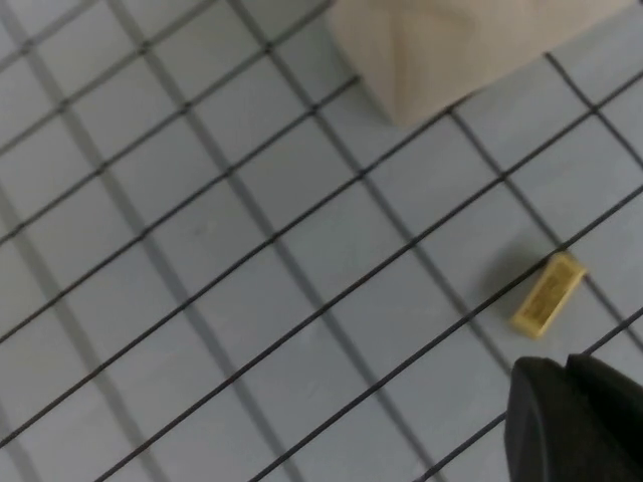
The eraser @ (548, 293) is at a depth of 10.1 inches.
Relative to the camera, the pencil case @ (442, 50) sits at a depth of 10.0 inches.
Taking depth into account, the surface at (600, 211) and the eraser @ (548, 293) are 2.1 inches apart.
The surface at (145, 43) sits 13.1 inches from the camera.
The camera depth at the surface at (632, 254) is 10.8 inches.
The surface at (440, 301) and the pencil case @ (442, 50) sit about 4.4 inches from each other.
In camera coordinates, the surface at (279, 440) has a depth of 11.0 inches.
The surface at (600, 211) is at a depth of 11.0 inches.
